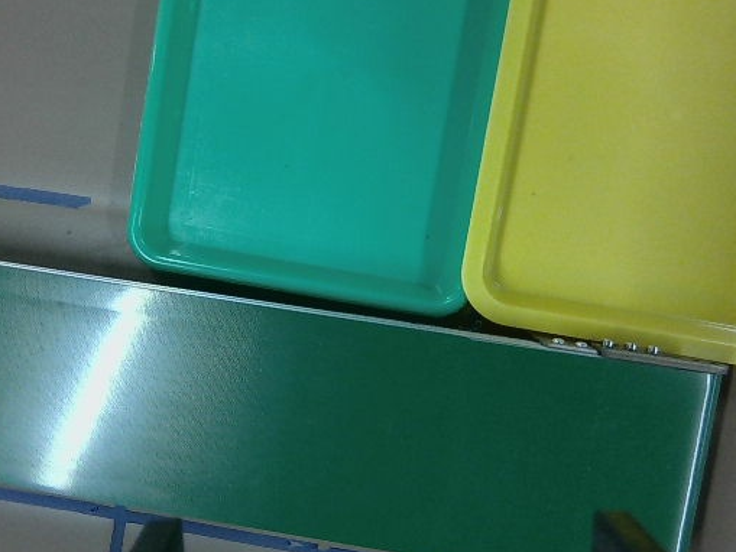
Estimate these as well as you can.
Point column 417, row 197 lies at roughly 496 millimetres from the camera.
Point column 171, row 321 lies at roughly 433 millimetres from the camera.
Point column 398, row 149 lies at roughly 494 millimetres from the camera.
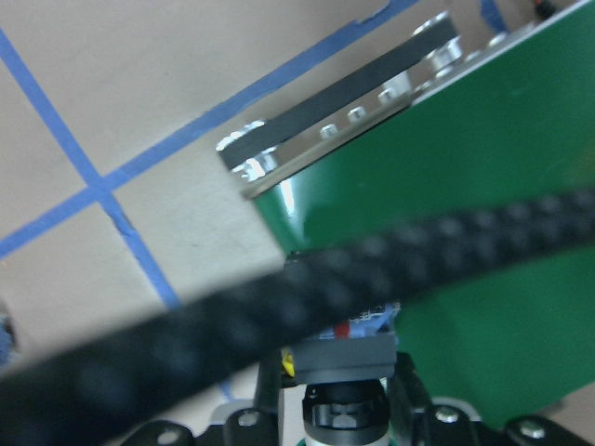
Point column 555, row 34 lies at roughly 169 millimetres from the camera.
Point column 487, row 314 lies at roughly 191 millimetres from the camera.
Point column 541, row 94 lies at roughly 174 millimetres from the camera.
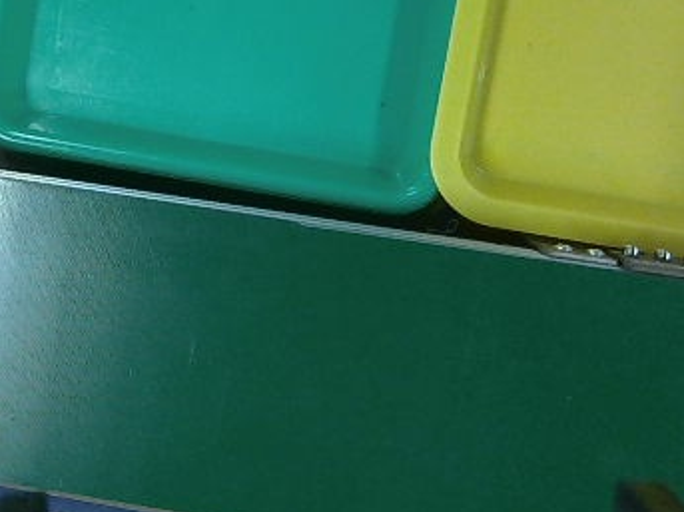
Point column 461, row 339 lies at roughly 443 millimetres from the camera.
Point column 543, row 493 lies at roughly 454 millimetres from the camera.
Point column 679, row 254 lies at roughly 480 millimetres from the camera.
